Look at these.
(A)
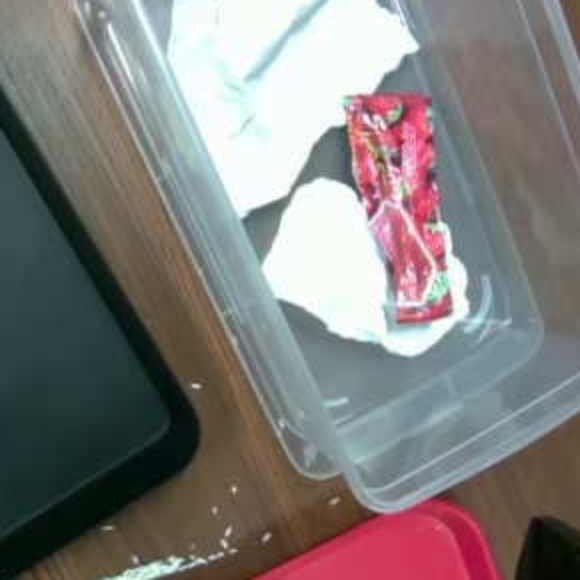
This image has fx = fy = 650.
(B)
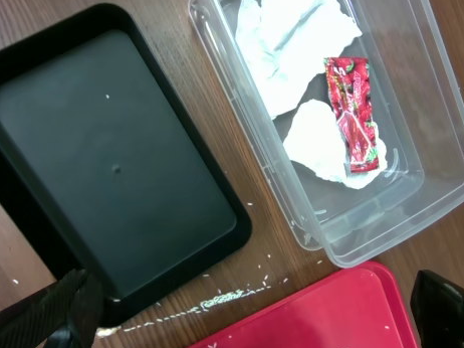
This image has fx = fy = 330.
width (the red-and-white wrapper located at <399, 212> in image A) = 4.4 cm
